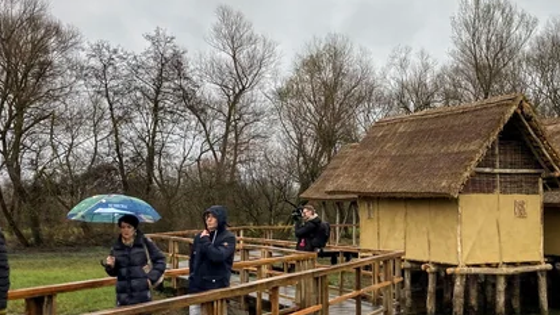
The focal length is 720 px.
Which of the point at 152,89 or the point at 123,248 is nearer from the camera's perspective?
the point at 123,248

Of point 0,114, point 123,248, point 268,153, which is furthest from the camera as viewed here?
point 268,153

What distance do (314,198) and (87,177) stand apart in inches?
619

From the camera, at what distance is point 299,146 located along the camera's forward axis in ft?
136

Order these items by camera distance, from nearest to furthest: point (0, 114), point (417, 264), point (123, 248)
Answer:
point (123, 248) < point (417, 264) < point (0, 114)

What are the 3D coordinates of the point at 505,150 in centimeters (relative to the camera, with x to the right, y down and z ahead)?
(631, -19, 1959)

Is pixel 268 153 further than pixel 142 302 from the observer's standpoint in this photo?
Yes

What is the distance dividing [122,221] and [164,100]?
34321mm

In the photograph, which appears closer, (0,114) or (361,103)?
(0,114)

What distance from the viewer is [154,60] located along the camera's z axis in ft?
136

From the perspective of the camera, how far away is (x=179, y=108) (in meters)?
41.2

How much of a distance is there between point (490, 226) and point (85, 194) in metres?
25.4

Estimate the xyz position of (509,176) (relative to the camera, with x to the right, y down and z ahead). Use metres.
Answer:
(6.40, 0.53, 19.53)

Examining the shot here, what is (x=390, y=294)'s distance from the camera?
1119 cm

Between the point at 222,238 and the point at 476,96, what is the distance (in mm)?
34420

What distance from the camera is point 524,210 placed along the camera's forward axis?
64.3 ft

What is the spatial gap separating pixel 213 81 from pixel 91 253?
13078 millimetres

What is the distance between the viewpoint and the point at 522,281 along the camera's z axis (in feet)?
77.8

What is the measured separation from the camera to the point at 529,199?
1974 centimetres

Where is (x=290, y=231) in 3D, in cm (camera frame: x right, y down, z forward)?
(54, 373, 3617)

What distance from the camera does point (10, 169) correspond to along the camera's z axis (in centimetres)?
3694

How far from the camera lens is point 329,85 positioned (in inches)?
1631

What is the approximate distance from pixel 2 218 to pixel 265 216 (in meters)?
14.0
